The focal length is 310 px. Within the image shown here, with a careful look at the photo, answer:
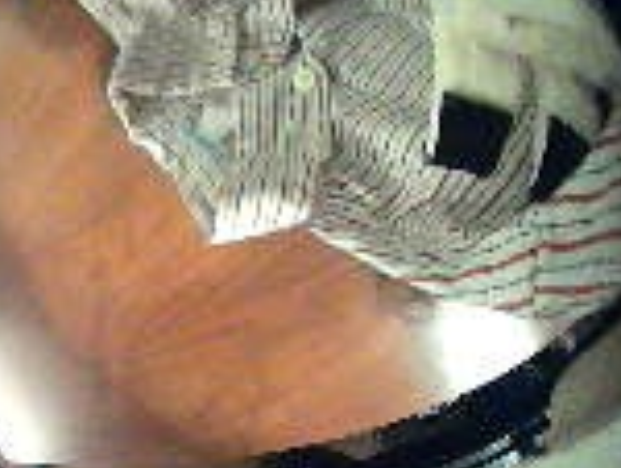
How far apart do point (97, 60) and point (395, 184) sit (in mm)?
186

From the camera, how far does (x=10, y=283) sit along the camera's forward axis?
0.188m

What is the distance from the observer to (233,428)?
0.679 feet

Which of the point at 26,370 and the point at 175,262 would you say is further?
the point at 26,370

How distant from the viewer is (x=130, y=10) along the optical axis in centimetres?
14.0

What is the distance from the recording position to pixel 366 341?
18.9 cm

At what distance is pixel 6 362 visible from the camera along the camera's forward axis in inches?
8.32

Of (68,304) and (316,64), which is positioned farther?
(68,304)

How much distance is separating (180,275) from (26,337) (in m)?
0.199

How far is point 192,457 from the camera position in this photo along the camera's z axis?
21.7cm

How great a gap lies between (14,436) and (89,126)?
0.467m

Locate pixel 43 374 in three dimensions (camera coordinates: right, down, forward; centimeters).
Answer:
(-25.1, 14.7, 21.0)

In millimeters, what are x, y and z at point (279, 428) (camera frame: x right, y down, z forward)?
(-9, 134, 204)

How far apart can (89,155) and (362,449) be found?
1.130 metres

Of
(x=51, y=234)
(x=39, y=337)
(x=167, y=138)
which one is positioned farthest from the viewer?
(x=39, y=337)

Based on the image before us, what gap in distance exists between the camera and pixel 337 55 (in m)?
0.151

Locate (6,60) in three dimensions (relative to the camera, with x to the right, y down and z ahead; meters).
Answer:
(-0.209, -0.157, 0.148)

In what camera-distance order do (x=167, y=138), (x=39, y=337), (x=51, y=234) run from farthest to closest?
(x=39, y=337)
(x=51, y=234)
(x=167, y=138)

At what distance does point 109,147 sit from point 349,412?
0.761 feet

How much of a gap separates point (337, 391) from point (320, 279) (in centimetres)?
7.4

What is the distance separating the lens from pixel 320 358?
7.55 inches

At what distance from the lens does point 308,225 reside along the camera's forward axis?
166mm

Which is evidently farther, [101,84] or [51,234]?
[51,234]
